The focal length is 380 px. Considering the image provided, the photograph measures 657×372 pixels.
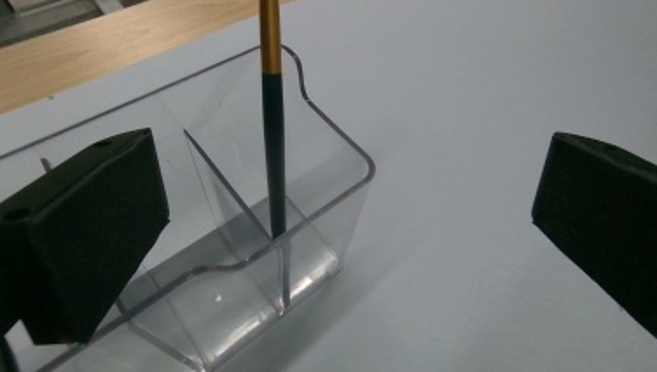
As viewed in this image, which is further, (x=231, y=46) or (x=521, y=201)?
(x=231, y=46)

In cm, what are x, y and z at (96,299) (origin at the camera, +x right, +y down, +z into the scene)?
(-4.1, 2.0, 6.6)

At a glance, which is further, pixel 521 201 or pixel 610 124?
pixel 610 124

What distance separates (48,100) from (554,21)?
0.41 meters

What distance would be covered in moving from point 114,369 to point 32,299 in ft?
0.17

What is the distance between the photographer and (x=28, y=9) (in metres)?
1.28

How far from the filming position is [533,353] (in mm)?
184

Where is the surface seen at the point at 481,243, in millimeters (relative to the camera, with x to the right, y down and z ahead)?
(86, 32, 214)

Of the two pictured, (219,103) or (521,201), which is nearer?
(219,103)

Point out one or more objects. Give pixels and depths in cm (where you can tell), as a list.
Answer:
- clear plastic holder (221, 259)
- brush (273, 145): 14.1 cm

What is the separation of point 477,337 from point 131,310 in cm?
16.3

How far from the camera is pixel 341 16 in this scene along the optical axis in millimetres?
322

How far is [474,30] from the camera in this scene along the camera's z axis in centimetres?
32.4

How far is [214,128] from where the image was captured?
0.15m

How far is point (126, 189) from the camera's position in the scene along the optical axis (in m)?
0.07

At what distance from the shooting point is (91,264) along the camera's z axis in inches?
2.57

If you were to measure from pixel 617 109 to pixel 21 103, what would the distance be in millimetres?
437

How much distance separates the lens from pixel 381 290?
19.5 cm
